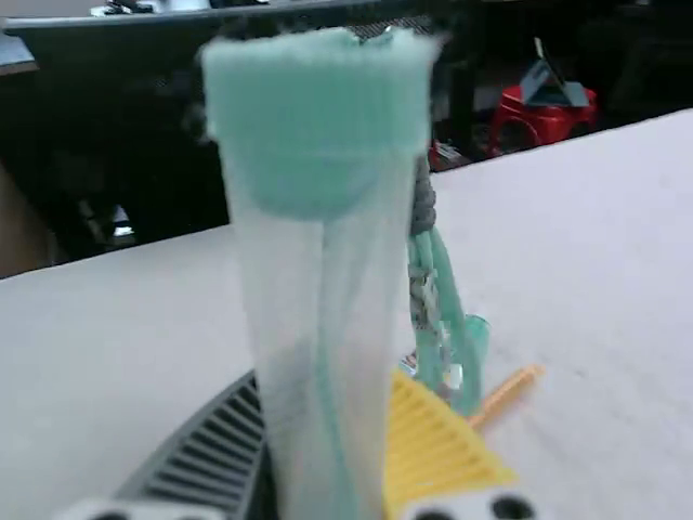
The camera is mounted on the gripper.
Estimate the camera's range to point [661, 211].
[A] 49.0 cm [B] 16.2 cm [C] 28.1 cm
[A]

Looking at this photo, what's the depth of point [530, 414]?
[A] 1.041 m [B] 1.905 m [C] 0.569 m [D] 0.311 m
[D]

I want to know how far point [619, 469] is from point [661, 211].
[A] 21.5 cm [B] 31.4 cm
[B]

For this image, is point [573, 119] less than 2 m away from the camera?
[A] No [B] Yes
[B]

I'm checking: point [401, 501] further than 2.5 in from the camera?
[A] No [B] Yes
[B]

